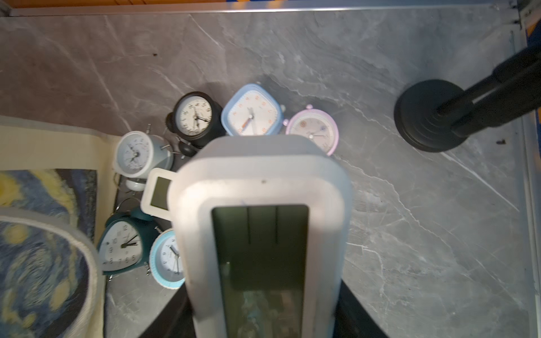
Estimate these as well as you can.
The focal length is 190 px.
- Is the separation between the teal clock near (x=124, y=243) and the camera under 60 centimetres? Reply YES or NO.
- YES.
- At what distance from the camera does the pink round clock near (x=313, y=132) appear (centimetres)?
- 31.7 centimetres.
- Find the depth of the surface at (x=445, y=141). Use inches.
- 11.7 inches.
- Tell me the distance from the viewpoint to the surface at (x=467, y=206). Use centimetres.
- 29.3 centimetres.
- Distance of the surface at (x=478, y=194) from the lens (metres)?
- 0.294 metres.
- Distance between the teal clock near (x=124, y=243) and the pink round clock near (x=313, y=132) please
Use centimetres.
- 34.7 centimetres.
